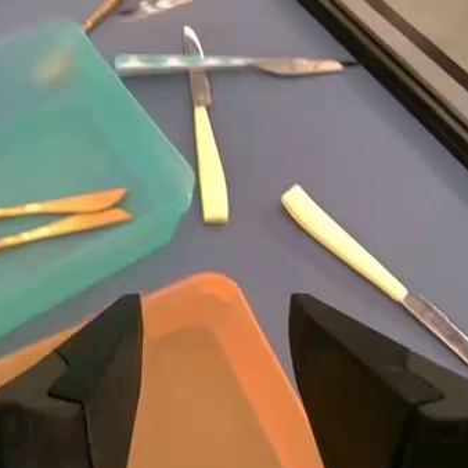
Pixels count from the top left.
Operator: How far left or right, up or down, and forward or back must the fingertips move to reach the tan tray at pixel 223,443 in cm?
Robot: right by 2.0; down by 14.9; forward by 11.5
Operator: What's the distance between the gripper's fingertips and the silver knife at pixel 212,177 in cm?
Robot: 24.8
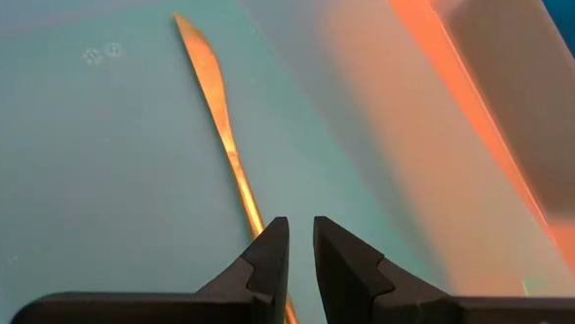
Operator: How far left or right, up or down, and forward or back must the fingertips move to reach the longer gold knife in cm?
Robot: left by 4.6; up by 5.9; forward by 8.0
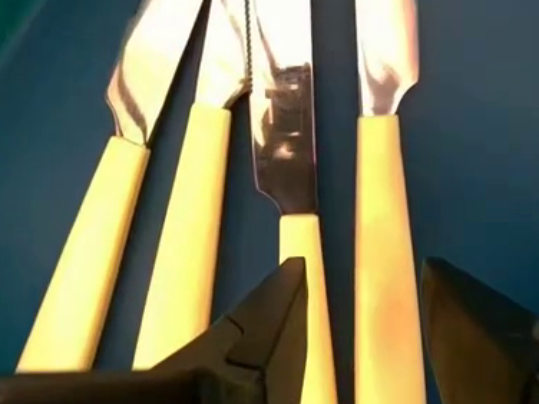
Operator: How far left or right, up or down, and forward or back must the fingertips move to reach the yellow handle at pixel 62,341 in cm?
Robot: left by 8.2; down by 2.3; forward by 0.9
